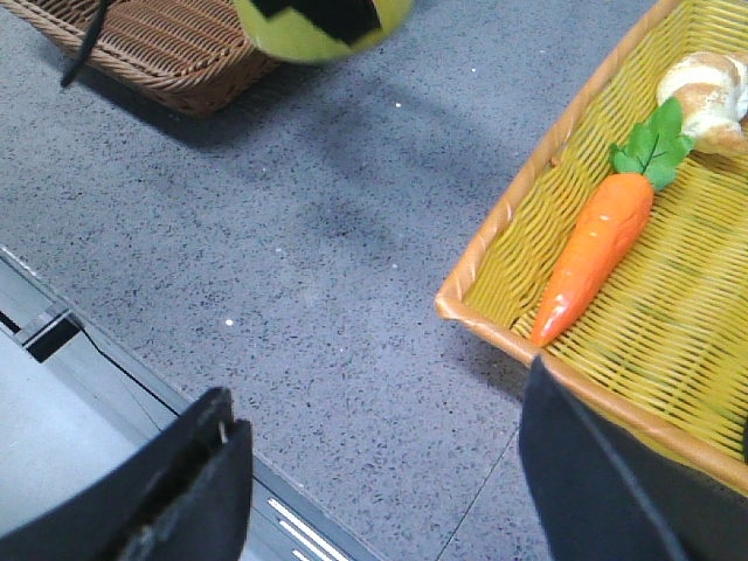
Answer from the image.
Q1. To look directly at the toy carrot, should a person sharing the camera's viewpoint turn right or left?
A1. right

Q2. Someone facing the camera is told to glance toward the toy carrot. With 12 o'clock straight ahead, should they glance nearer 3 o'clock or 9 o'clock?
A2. 9 o'clock

